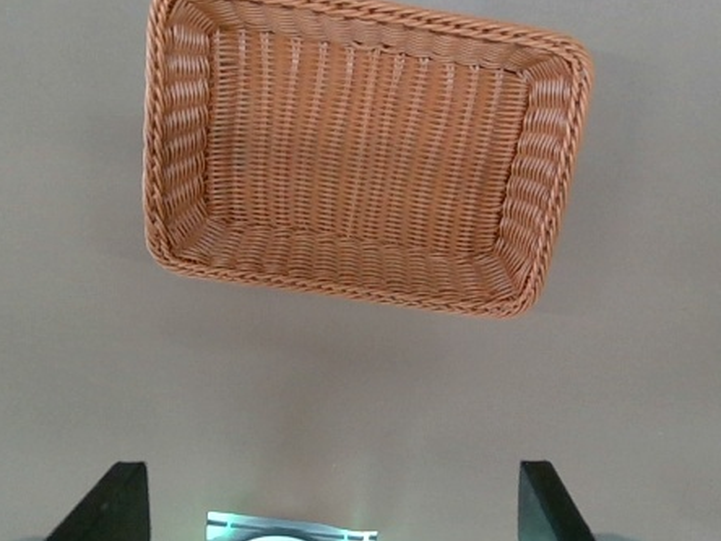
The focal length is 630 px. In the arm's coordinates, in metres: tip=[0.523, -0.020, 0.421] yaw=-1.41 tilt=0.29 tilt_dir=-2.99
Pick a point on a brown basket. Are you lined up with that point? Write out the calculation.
Brown basket: pixel (358, 148)
Going straight down, the gripper lands at: (362, 131)
Offset right in the picture ≈ -0.003 m
Offset up in the picture ≈ -0.015 m
Picture right, in the arm's axes = (cos(yaw), sin(yaw)) = (cos(-1.41), sin(-1.41)) = (0.160, -0.987)
Picture up, in the arm's axes = (-sin(yaw), cos(yaw)) = (0.987, 0.160)
Move = offset right · picture right + offset up · picture up = -0.003 · (0.160, -0.987) + (-0.015) · (0.987, 0.160) = (-0.015, 0.001) m
Goal = tip + move = (0.523, -0.020) + (-0.015, 0.001) = (0.508, -0.019) m
Distance to move = √((-0.015)² + 0.001²) = 0.015 m
Lined up (within 0.02 m)? 0.015 < 0.02, so yes
